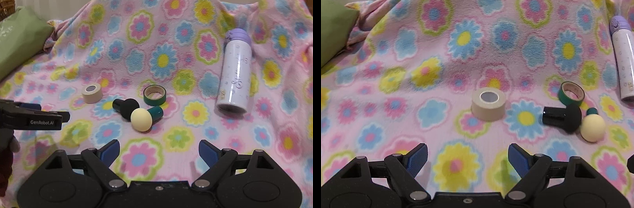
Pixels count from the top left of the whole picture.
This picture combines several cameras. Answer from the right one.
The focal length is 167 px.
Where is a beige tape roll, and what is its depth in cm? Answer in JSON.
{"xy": [488, 107], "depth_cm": 21.6}
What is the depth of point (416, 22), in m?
0.268
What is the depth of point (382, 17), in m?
0.287
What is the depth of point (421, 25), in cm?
26.9
